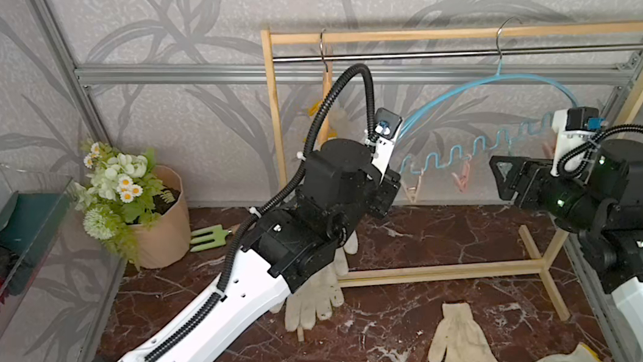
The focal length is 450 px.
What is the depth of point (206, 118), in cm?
106.5
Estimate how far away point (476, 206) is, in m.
1.233
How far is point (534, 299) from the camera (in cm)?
104.6
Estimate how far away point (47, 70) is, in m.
0.899
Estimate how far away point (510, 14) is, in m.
0.892
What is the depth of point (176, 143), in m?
1.118
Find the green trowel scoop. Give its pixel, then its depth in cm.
(20, 231), 73.9 cm
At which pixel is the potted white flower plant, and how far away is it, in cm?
(139, 205), 88.8 cm
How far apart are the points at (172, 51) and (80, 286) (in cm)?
56.2
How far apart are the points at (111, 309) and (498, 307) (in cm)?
89.2
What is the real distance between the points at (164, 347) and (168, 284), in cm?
67.3
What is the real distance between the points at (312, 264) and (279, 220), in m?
0.061
